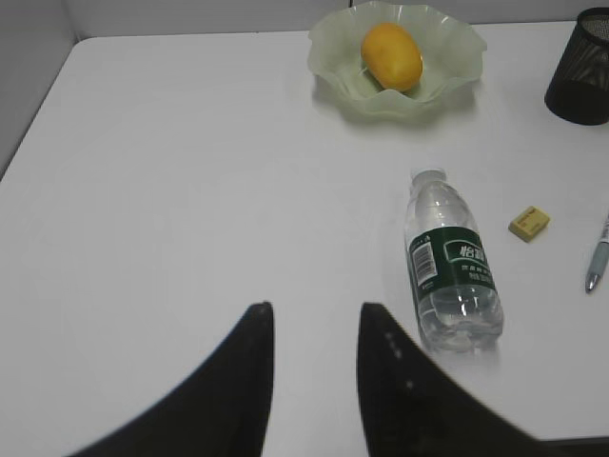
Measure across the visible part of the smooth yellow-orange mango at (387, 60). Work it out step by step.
Actual size ≈ 5.9 cm
Opposite edges: (372, 72), (413, 41)
Size in pixels = √((413 − 372)² + (72 − 41)²) = 51 px
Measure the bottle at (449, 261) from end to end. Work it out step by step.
Actual size ≈ 16.3 cm
Opposite edges: (431, 169), (467, 350)
Size in pixels = √((467 − 431)² + (350 − 169)²) = 185 px
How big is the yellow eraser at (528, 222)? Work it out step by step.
Actual size ≈ 3.4 cm
Opposite edges: (516, 235), (541, 211)
Size in pixels = √((541 − 516)² + (235 − 211)²) = 35 px
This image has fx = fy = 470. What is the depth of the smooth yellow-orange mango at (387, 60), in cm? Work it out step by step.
Distance from the camera = focal length × actual size / size in pixels = 470 × 5.9 / 51 = 54.4 cm
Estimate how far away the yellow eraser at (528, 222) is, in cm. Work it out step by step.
Distance from the camera = focal length × actual size / size in pixels = 470 × 3.4 / 35 = 45.7 cm
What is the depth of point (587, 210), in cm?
46.0
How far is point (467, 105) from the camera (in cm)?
57.1
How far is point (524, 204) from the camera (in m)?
0.47
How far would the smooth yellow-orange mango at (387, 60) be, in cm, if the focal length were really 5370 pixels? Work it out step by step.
Distance from the camera = focal length × actual size / size in pixels = 5370 × 5.9 / 51 = 621.2 cm
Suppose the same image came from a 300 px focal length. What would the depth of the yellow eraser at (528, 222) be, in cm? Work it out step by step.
Distance from the camera = focal length × actual size / size in pixels = 300 × 3.4 / 35 = 29.1 cm
